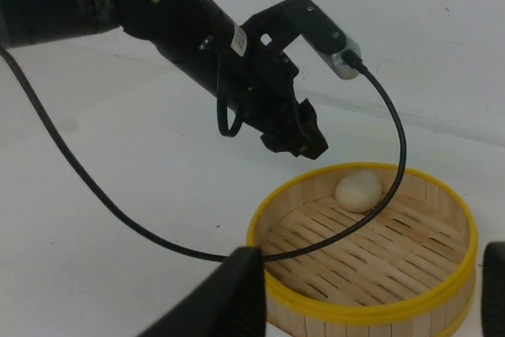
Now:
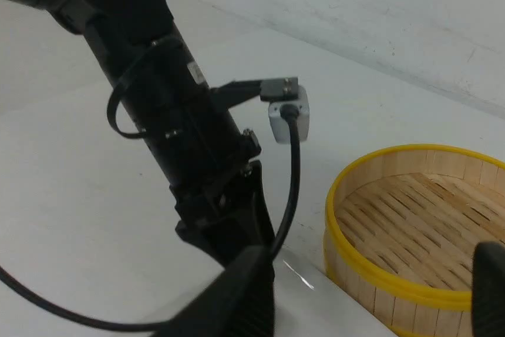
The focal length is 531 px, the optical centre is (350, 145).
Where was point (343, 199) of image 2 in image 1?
[266, 233]
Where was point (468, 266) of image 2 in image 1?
[396, 277]
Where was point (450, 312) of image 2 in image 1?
[380, 327]
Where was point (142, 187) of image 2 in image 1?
[54, 257]
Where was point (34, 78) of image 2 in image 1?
out of view
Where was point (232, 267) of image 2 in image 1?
on the gripper
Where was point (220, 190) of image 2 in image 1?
moved
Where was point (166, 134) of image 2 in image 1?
moved
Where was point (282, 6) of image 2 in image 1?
hidden
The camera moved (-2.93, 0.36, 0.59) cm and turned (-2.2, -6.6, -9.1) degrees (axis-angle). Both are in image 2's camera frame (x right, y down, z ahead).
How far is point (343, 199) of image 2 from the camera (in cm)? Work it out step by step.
Same point in image 1: (266, 233)
Lens distortion: small
Corrected for the turn = (266, 233) rotated by (2.2, 6.6, 9.1) degrees = (317, 202)
Parallax in x = 317 - 343 = -26 px
Pixels from centre = 317 - 350 = -33 px
Depth = (focal length × move right - pixels from centre × move ahead) / parallax = (531 × (-2.93) - (-33) × 0.59) / (-26) = (-1555.83 - (-19.47)) / (-26) = -1536.36 / (-26) = 59.1 cm
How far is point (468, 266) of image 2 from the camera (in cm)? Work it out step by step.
Same point in image 1: (396, 277)
Lens distortion: small
Corrected for the turn = (396, 277) rotated by (2.2, 6.6, 9.1) degrees = (437, 268)
Parallax in x = 437 - 468 = -31 px
Pixels from centre = 437 - 350 = 87 px
Depth = (focal length × move right - pixels from centre × move ahead) / parallax = (531 × (-2.93) - 87 × 0.59) / (-31) = (-1555.83 - 51.33) / (-31) = -1607.16 / (-31) = 51.8 cm
